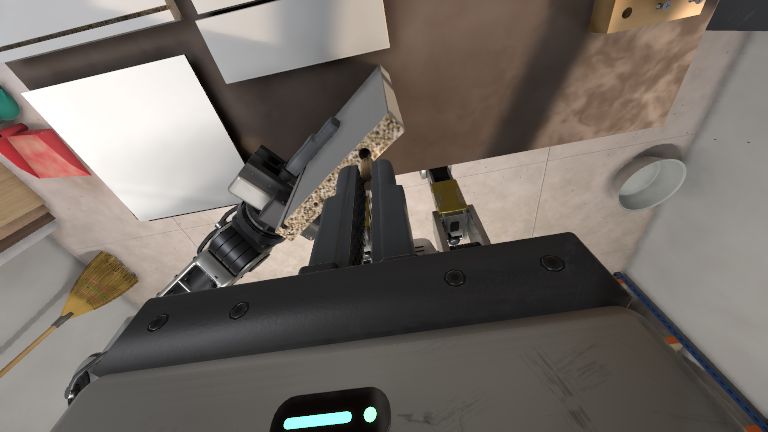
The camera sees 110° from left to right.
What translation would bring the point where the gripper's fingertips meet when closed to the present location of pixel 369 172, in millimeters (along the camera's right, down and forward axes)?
(1, -3, -1)

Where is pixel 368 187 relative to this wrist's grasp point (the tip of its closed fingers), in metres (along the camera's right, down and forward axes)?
(0.000, 0.005, -0.005)

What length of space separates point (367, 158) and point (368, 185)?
0.03m

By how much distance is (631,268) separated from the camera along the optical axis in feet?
6.19

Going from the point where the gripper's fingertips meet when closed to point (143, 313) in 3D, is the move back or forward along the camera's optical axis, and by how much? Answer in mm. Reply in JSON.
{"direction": "back", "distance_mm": 82}

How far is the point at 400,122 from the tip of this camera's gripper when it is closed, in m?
0.05

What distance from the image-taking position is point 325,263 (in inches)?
3.32

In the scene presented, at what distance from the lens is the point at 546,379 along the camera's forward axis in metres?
0.04

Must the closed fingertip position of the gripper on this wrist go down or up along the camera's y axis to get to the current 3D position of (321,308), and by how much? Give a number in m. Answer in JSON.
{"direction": "down", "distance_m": 0.041}

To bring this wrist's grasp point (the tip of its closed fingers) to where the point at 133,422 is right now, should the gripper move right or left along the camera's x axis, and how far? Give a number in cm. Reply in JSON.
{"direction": "left", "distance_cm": 3.5}

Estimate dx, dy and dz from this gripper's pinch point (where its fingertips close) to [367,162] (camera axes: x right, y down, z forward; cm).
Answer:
(-0.1, -1.1, 0.9)

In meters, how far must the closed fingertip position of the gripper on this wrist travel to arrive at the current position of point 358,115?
0.10

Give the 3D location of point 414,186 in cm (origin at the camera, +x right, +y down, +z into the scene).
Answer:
(16.4, -15.8, 145.8)

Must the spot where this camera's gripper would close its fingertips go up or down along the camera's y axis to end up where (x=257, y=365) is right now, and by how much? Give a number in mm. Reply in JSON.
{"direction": "down", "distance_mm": 49}

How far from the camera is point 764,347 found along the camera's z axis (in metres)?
1.22

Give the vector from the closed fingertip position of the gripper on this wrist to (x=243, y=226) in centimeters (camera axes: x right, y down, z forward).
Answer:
(-15.3, 3.3, 16.2)

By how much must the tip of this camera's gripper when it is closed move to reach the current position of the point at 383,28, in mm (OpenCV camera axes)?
(8, -174, 132)

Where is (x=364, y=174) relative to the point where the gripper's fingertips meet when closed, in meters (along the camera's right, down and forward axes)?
(-0.002, -0.002, -0.002)
